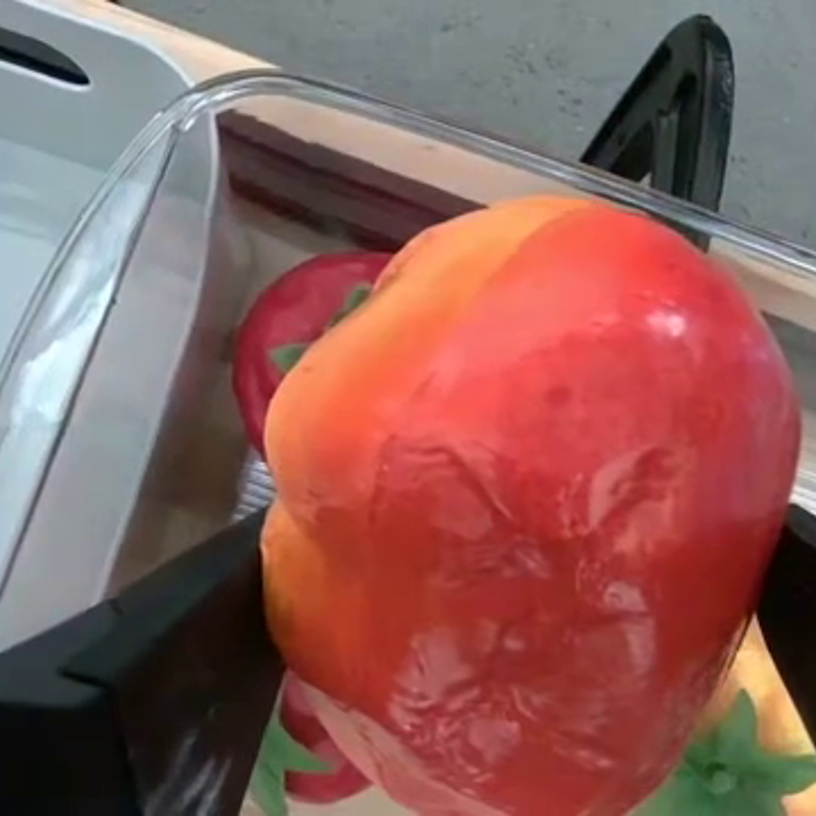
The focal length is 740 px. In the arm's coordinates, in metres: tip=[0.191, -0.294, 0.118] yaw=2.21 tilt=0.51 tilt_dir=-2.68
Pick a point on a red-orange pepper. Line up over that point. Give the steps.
Red-orange pepper: at (527, 499)
Spot straight below the gripper: (526, 537)
Error right in the image ≈ -0.006 m
Error up in the image ≈ 0.005 m
Image right, in the arm's axes = (cos(yaw), sin(yaw)) = (cos(2.21), sin(2.21)) = (-0.597, 0.803)
Image up, in the arm's axes = (-sin(yaw), cos(yaw)) = (-0.803, -0.597)
Move = error right × image right + error up × image up = -0.006 × (-0.597, 0.803) + 0.005 × (-0.803, -0.597) = (0.000, -0.008) m
Goal = tip + move = (0.191, -0.294) + (0.000, -0.008) = (0.191, -0.302) m
Distance to move = √(0.000² + (-0.008)²) = 0.008 m
Lined up already (within 0.02 m)? 0.008 < 0.02, so yes
